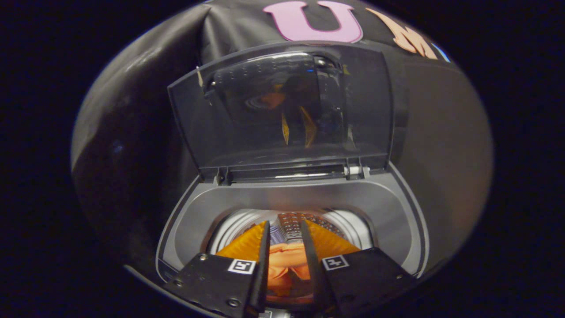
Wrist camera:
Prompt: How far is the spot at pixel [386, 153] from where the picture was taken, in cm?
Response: roughly 16.8 centimeters

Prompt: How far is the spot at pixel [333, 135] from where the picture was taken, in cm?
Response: roughly 17.8 centimeters

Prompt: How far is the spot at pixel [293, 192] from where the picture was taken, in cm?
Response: roughly 19.1 centimeters

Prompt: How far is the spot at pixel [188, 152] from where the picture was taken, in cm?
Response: roughly 21.6 centimeters

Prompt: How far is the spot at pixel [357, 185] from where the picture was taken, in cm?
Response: roughly 16.8 centimeters

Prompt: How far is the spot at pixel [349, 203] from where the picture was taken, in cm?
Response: roughly 18.3 centimeters

